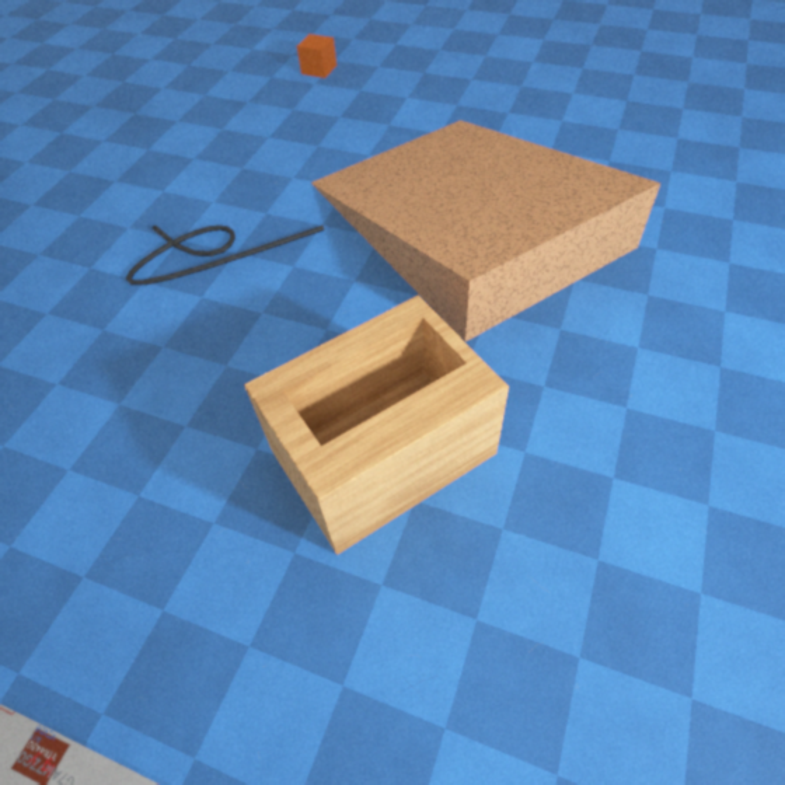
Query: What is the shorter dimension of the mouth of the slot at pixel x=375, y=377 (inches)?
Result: approximately 1.5 in
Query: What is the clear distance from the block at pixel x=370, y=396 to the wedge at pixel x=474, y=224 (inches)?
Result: approximately 1.4 in
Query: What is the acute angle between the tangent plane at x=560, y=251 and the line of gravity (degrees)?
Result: approximately 0 deg
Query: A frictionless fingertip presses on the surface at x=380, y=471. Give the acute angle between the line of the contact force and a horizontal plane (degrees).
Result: approximately 1 deg
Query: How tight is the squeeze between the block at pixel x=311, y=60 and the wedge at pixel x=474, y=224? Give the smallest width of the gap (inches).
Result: approximately 5.5 in
